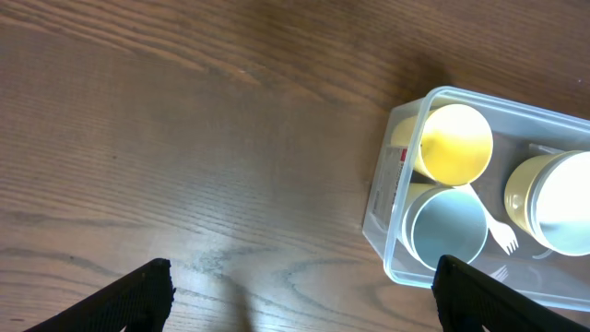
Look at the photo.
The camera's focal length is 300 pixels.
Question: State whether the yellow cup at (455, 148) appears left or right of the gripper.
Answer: Right for the yellow cup at (455, 148).

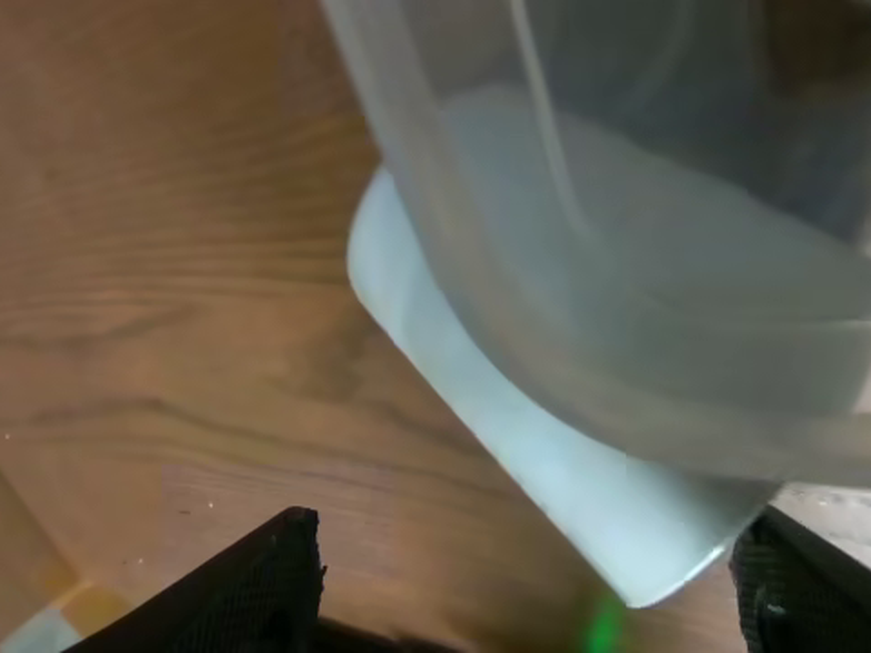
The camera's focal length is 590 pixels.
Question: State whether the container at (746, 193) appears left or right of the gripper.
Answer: Right for the container at (746, 193).

